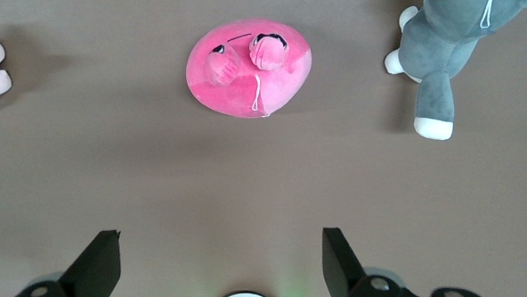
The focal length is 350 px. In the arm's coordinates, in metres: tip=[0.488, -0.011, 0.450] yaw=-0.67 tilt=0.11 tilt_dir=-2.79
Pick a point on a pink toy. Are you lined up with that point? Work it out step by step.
Pink toy: at (248, 65)
Spot straight below the gripper: (247, 102)
Error right in the image ≈ 0.003 m
Error up in the image ≈ 0.054 m
Image right, in the arm's axes = (cos(yaw), sin(yaw)) = (cos(-0.67), sin(-0.67)) = (0.784, -0.621)
Image up, in the arm's axes = (-sin(yaw), cos(yaw)) = (0.621, 0.784)
Move = error right * image right + error up * image up = 0.003 * (0.784, -0.621) + 0.054 * (0.621, 0.784) = (0.036, 0.040) m
New position = tip + move = (0.488, -0.011) + (0.036, 0.040) = (0.524, 0.029) m
Length of the move = sqrt(0.036^2 + 0.040^2) = 0.054 m
Lined up (within 0.02 m)? 0.054 >= 0.02, so no
